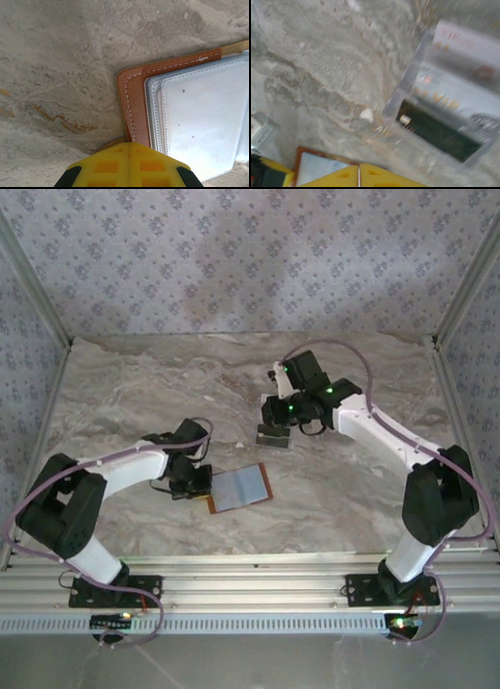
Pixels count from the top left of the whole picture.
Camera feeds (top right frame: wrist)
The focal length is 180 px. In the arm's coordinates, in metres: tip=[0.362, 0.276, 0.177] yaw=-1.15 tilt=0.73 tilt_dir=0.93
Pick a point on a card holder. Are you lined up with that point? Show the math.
Card holder: pixel (429, 127)
Where the gripper would land if lowered vertically: (407, 150)
Gap right in the image ≈ 0.031 m
Gap up in the image ≈ 0.027 m
Image right, in the arm's axes = (cos(yaw), sin(yaw)) = (cos(-1.15), sin(-1.15)) = (0.408, -0.913)
Image up, in the arm's axes = (-sin(yaw), cos(yaw)) = (0.913, 0.408)
Move = gap right × image right + gap up × image up = 0.031 × (0.408, -0.913) + 0.027 × (0.913, 0.408) = (0.037, -0.017) m
Goal = tip + move = (0.362, 0.276) + (0.037, -0.017) = (0.399, 0.259) m
Length of the move = √(0.037² + (-0.017)²) = 0.041 m
Lined up (within 0.02 m)? 0.041 ≥ 0.02, so no
